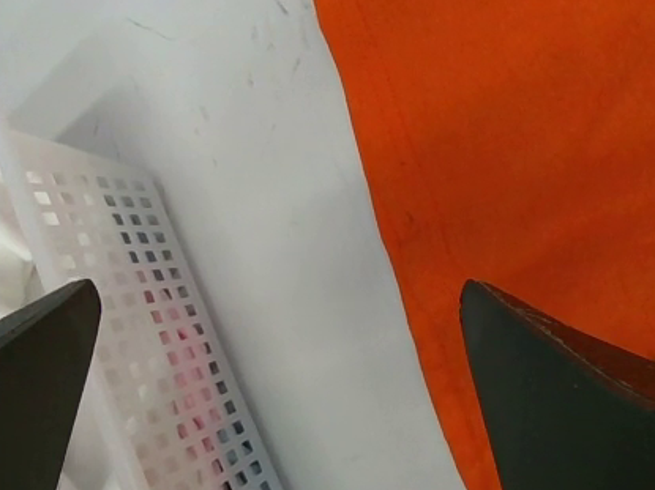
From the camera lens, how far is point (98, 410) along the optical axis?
0.226 metres

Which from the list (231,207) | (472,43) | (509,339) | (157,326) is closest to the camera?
(509,339)

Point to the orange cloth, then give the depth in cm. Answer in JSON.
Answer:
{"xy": [562, 74], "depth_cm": 21.8}

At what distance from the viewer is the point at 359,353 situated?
28.5cm

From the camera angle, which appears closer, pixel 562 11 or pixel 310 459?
pixel 562 11

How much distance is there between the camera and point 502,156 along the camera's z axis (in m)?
0.233

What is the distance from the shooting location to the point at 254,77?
300 mm

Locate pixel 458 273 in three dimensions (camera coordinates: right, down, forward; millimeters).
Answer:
(51, 11, 248)

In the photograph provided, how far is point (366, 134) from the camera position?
265 mm

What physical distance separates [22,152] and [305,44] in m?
0.136

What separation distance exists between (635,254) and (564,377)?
13.0 centimetres

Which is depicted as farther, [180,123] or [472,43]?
[180,123]

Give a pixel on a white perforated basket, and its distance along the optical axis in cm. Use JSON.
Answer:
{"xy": [153, 339], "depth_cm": 28.1}

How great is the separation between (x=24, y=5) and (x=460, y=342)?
14.62 inches

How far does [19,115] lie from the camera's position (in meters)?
0.429

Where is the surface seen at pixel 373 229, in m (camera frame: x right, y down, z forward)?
(0.019, -0.007, 0.272)

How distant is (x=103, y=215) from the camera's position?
291 mm

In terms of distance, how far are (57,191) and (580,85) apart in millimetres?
218

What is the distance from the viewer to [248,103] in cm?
30.5
